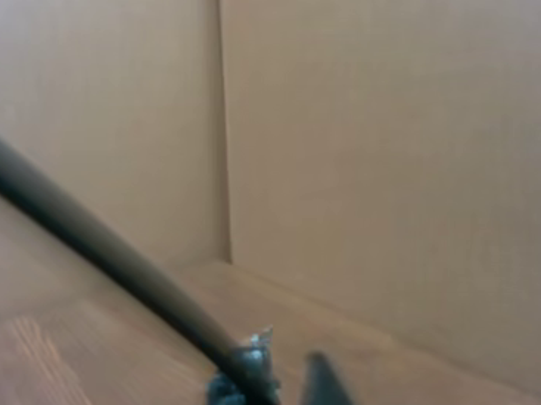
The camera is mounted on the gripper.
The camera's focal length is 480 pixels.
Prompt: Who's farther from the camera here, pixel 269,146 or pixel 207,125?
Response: Pixel 207,125.

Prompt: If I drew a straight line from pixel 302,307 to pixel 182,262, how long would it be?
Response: 13.5 inches.

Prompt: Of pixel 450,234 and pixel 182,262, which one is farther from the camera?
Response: Pixel 182,262.

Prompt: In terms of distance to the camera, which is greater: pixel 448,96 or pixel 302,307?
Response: Pixel 302,307.

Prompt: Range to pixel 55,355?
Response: 28.0 inches.

